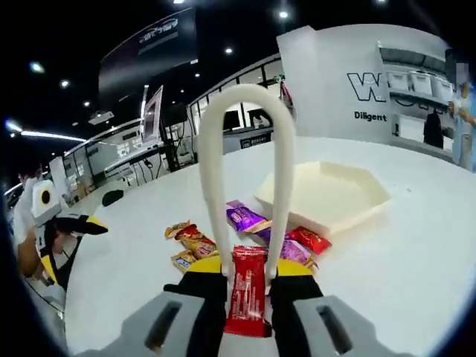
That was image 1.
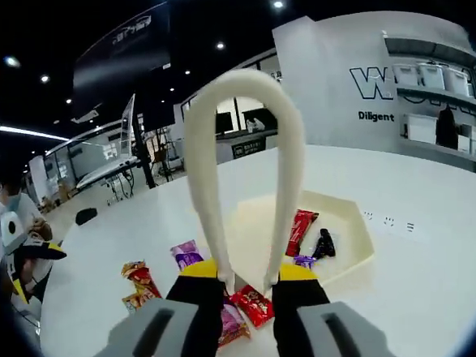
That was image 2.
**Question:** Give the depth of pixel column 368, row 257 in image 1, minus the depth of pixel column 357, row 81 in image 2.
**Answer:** -1633 mm.

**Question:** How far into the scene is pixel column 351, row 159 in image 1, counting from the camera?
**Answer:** 411 mm.

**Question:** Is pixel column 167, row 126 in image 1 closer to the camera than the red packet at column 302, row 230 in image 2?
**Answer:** No.

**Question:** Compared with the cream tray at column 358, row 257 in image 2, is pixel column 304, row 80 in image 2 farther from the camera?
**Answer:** Yes.

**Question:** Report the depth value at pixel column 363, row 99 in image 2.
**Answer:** 1793 mm.

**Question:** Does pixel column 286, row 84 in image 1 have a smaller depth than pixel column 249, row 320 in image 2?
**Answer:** No.

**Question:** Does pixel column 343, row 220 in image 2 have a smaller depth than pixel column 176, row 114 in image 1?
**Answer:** Yes.

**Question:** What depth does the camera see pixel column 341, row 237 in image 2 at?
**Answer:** 188 mm.

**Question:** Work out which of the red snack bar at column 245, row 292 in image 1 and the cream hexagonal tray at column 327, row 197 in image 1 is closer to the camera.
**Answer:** The red snack bar.

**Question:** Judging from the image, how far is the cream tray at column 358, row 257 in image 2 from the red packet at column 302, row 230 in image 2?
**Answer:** 82 mm.

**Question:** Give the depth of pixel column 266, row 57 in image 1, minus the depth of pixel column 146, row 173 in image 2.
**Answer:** 2155 mm.

